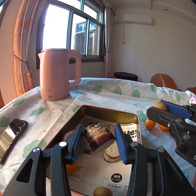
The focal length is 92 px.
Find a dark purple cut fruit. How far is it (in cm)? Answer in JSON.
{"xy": [99, 136], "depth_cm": 10.0}
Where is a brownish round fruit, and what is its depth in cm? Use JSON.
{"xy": [159, 105], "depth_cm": 10.6}
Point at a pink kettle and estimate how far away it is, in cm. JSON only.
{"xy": [57, 75], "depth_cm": 32.7}
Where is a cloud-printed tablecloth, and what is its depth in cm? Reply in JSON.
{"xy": [53, 111], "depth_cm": 28.1}
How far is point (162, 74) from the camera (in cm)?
127.4
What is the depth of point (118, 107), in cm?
33.2
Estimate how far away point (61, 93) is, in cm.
36.2
